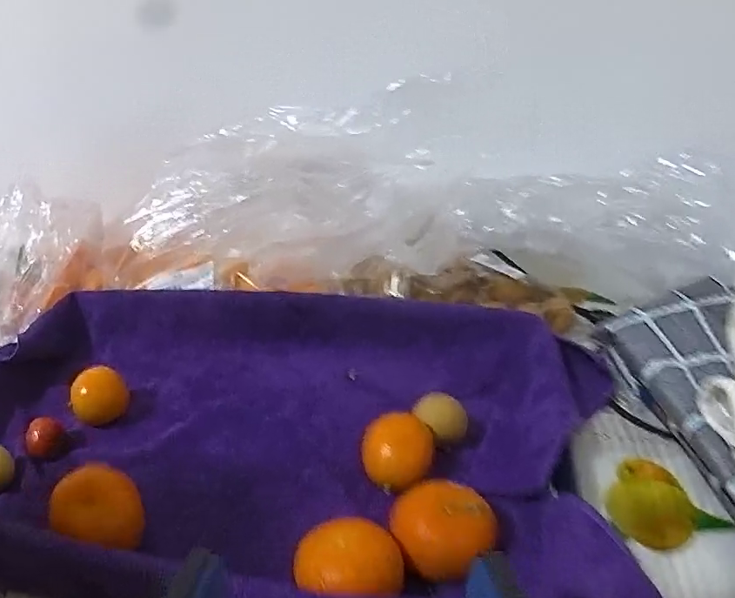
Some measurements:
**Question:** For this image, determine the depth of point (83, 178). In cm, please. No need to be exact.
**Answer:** 45 cm.

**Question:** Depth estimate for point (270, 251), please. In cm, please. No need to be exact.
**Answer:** 37 cm.

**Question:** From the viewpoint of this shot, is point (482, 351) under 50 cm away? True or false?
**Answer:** True.

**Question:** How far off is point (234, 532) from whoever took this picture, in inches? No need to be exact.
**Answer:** 8 in.

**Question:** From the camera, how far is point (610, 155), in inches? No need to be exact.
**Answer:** 16 in.

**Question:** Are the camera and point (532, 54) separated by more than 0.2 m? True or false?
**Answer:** True.

